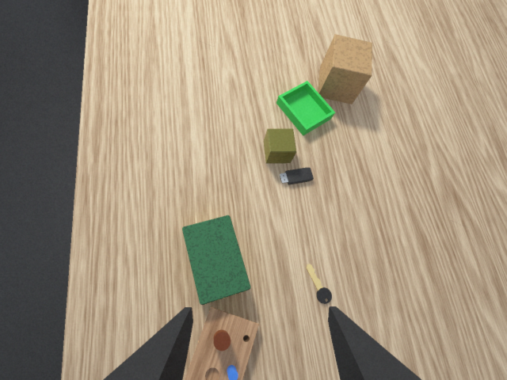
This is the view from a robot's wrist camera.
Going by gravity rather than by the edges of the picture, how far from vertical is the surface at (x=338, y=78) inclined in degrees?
0 deg

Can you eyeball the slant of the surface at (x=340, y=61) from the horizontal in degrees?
0 deg

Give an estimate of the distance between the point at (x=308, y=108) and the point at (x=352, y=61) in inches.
3.5 inches

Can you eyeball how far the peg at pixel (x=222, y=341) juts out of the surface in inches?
1.1 inches

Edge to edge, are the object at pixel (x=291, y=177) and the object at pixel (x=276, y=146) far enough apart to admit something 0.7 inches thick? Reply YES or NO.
NO

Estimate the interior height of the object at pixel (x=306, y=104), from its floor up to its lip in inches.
0.5 inches

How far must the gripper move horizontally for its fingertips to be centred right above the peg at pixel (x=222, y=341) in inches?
1.3 inches

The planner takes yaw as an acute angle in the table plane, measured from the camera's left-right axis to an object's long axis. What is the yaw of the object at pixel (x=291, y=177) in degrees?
13 deg

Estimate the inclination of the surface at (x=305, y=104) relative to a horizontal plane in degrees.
0 deg

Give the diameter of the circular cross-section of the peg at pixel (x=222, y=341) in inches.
0.7 inches

